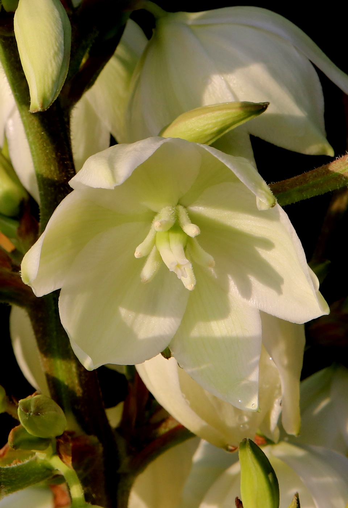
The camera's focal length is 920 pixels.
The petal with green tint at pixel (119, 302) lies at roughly 20.7 cm from the camera.
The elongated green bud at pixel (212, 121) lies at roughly 18.3 cm from the camera.
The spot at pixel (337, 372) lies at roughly 26.2 cm from the camera.
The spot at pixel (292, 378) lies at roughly 22.1 cm from the camera.
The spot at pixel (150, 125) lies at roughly 22.0 cm from the camera.
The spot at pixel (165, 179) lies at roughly 20.1 cm from the camera.
